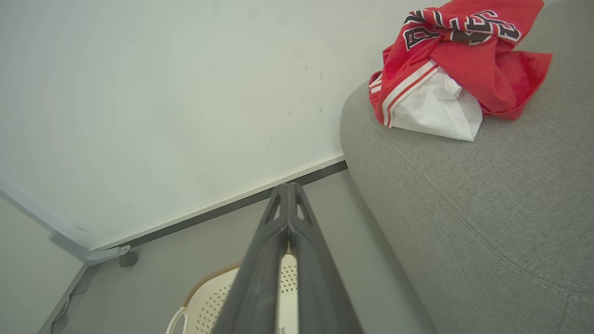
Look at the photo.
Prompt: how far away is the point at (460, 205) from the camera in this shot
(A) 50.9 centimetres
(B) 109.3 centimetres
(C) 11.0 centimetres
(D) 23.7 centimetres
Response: (D) 23.7 centimetres

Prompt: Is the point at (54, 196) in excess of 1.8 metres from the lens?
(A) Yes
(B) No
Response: (B) No

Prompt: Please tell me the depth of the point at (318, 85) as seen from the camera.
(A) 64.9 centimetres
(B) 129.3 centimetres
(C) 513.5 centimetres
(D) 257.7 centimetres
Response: (A) 64.9 centimetres

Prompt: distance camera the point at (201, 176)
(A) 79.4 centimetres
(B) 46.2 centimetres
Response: (A) 79.4 centimetres

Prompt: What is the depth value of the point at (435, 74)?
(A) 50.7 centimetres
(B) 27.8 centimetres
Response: (B) 27.8 centimetres

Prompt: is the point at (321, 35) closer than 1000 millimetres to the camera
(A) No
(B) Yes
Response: (B) Yes

